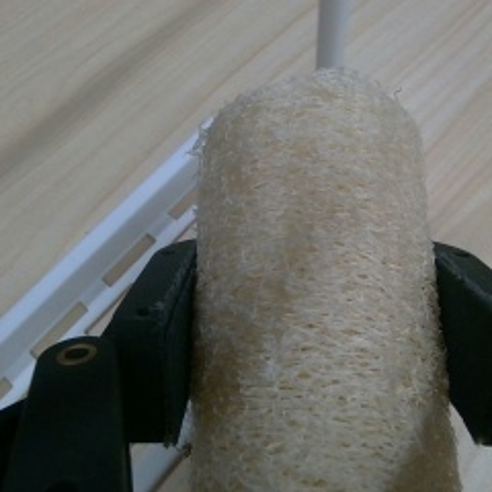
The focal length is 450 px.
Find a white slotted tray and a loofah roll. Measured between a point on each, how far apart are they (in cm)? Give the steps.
White slotted tray: pixel (80, 288), depth: about 14.4 cm
Loofah roll: pixel (320, 396), depth: about 5.5 cm
Offset across the image: about 6.8 cm
Depth offset = 14.4 - 5.5 = 8.9 cm
Straight-line distance = sqrt(offset across the image^2 + depth offset^2) = sqrt(6.8^2 + 8.9^2) = 11.2 cm
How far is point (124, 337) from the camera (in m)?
0.067
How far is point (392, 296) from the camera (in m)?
0.063
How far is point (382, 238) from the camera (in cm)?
6.5
